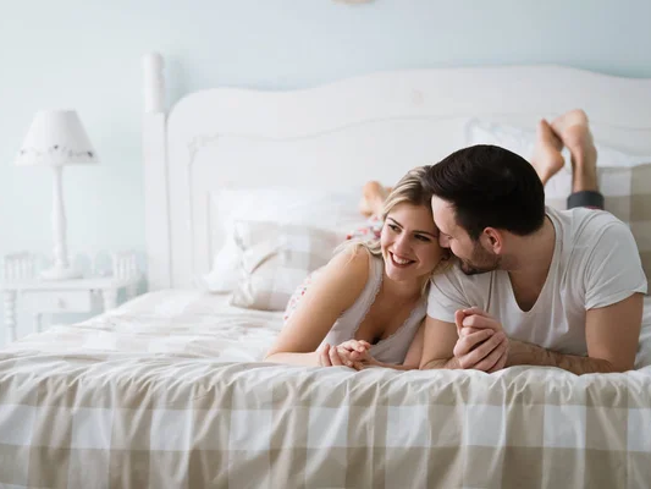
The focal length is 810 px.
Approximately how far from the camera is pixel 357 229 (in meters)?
2.56

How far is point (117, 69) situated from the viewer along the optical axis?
3304 millimetres

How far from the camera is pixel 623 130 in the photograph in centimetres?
289

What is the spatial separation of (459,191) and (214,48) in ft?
6.71

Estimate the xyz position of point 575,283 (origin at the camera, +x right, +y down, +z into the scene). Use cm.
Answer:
(48, 7, 156)

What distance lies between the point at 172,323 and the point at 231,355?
18.2 inches

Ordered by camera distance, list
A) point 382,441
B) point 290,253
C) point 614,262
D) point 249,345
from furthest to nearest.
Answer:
point 290,253, point 249,345, point 614,262, point 382,441

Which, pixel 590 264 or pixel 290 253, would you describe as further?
pixel 290 253

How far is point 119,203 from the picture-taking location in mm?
3368

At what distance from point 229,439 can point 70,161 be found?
2.05m

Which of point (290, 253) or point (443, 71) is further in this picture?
point (443, 71)

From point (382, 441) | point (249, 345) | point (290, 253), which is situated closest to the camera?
point (382, 441)

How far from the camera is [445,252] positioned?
1.64m

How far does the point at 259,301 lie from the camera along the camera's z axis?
2.48 m

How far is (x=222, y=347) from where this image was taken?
1.99m

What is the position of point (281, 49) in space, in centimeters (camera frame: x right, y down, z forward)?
(-17, -76, 318)

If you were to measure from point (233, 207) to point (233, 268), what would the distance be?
1.14ft

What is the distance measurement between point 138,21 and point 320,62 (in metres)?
0.77

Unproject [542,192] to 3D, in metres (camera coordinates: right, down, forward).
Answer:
(0.40, -0.09, 1.49)

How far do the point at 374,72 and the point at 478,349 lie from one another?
1.85m

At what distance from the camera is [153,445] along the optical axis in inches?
49.3

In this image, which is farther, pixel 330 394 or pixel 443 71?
pixel 443 71

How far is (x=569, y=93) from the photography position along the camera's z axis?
2.91 m
